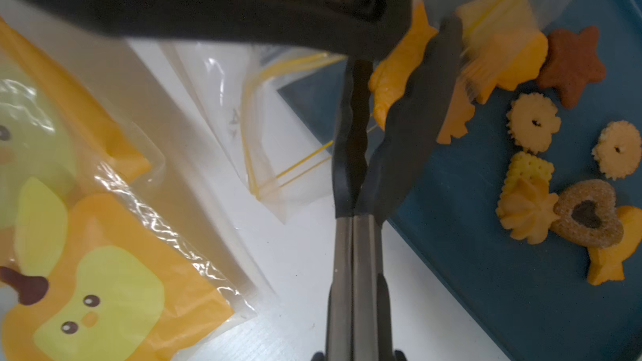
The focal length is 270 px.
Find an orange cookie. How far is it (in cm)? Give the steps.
Location: (616, 151)
Opposite edges: (598, 139), (640, 161)
Size in the image = √((640 − 598)² + (161 − 139)²) = 47 px
True size ≈ 4.1 cm
Distance = focal length × true size ÷ size in the image = 270 × 4.1 ÷ 47 = 23.6 cm
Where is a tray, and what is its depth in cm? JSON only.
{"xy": [574, 331], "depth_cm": 22.9}
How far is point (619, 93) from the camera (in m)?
0.226
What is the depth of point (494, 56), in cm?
19.2
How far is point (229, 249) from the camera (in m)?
0.182
